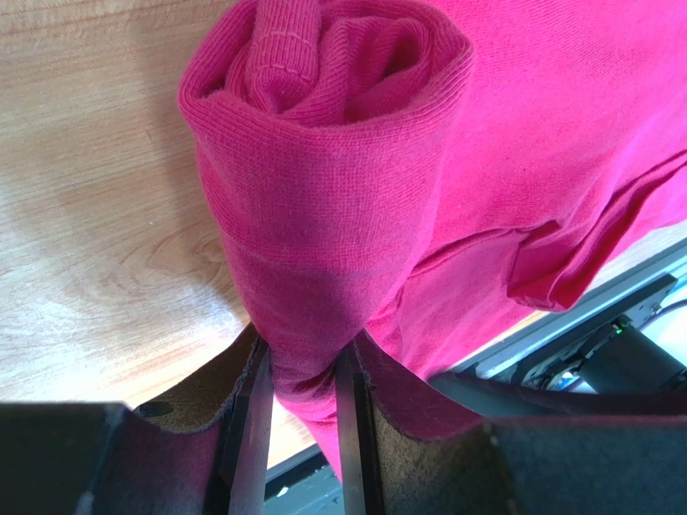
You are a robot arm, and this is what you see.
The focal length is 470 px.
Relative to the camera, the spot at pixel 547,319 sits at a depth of 35.5 centimetres.
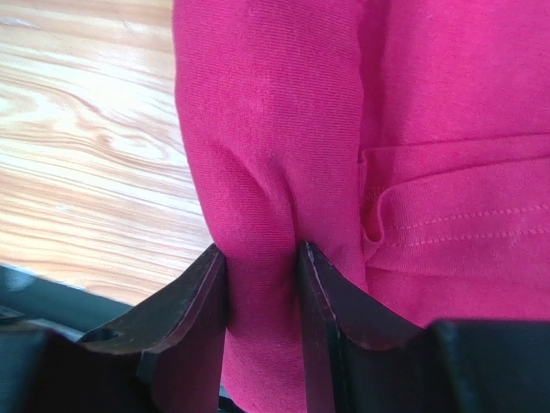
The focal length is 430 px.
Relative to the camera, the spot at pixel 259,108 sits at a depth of 12.1 centimetres.
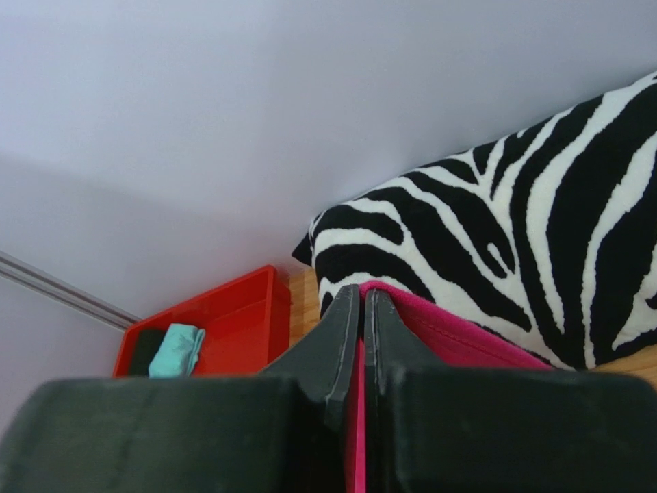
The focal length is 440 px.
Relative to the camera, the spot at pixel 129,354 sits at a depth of 101.9 centimetres.
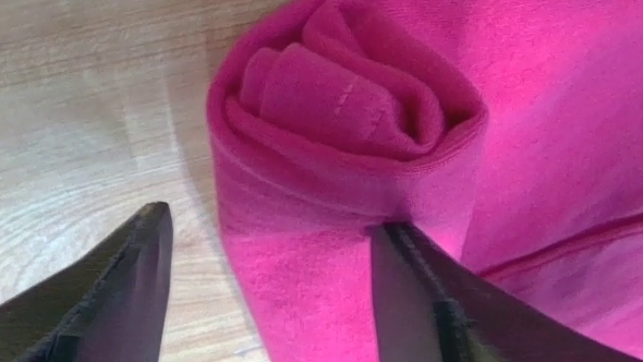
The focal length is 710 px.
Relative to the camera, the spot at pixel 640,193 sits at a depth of 21.9 centimetres.
